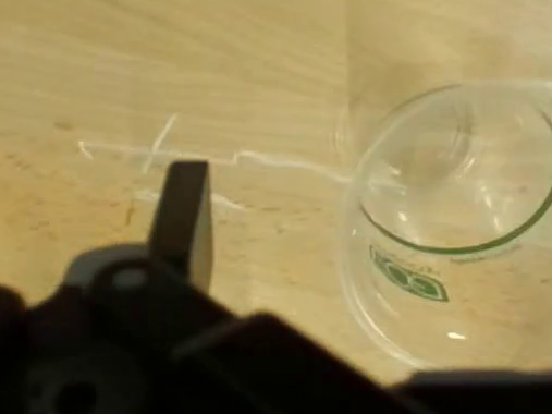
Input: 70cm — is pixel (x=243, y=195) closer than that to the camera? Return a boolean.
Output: True
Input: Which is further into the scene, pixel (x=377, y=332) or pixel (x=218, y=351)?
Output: pixel (x=377, y=332)
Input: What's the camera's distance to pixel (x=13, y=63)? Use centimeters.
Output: 30
